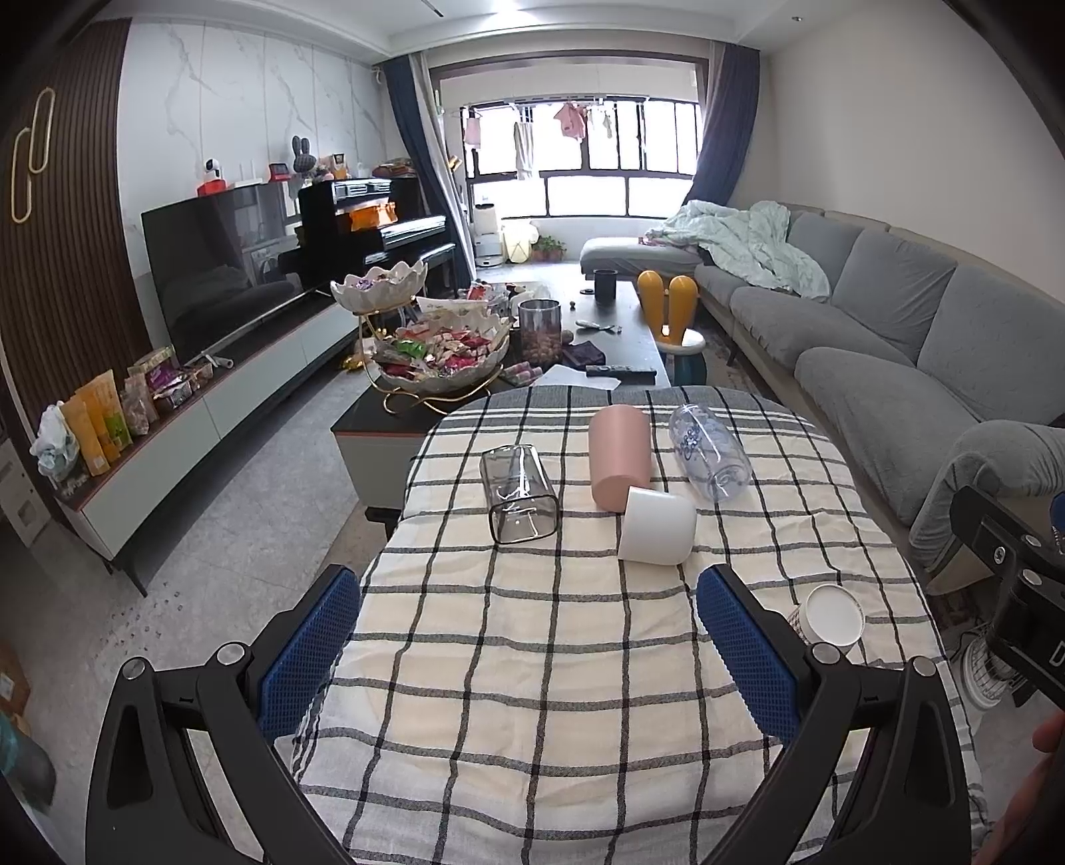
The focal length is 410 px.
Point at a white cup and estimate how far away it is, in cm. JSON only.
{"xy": [659, 521], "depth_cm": 33.3}
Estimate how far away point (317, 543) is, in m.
1.064
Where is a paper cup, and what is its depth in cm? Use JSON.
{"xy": [830, 614], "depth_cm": 19.8}
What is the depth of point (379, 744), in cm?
23.1
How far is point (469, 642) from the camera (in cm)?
31.0
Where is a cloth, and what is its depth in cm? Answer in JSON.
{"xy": [745, 244], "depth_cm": 191.9}
